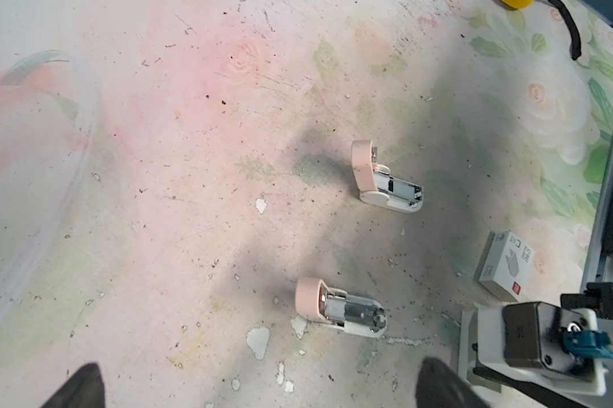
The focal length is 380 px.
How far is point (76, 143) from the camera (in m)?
0.310
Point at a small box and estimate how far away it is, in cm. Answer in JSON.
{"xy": [506, 264], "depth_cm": 35.5}
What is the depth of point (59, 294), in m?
0.271
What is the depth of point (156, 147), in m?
0.326
